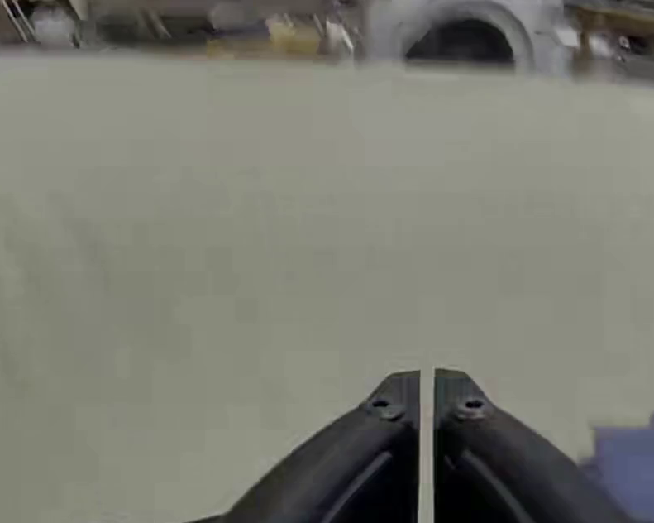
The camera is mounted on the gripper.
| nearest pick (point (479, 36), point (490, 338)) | Point (490, 338) |
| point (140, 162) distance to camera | 19.9 in |
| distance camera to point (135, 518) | 8.3 in |
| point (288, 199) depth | 17.9 in |
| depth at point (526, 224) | 16.7 in |
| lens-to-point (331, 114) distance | 25.8 in |
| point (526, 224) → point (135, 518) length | 15.6 in |
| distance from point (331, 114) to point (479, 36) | 32.2 in |
